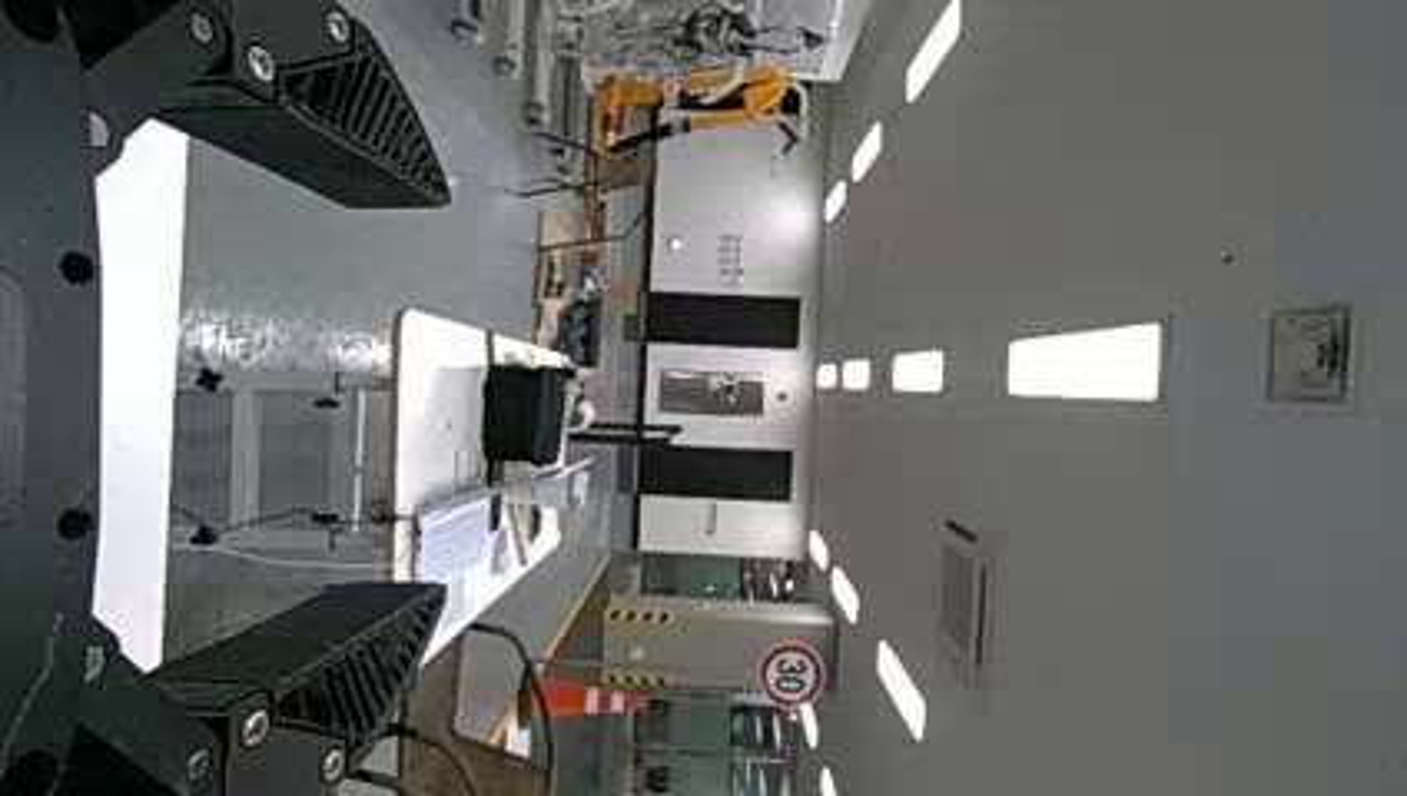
(1) Is the round sign more than 0.6 metres wide, edge to edge? (yes/no)
Solution: no
(2) What depth does the camera see the round sign at? Answer in a sentence.
Solution: The distance between the lens and the round sign is 5.09 metres.
(3) Give an estimate of the distance between the round sign at (794,668) and the orange traffic cone at (572,701). Answer in a sentence.
Solution: As the crow flies, the round sign at (794,668) to the orange traffic cone at (572,701) is 1.56 metres.
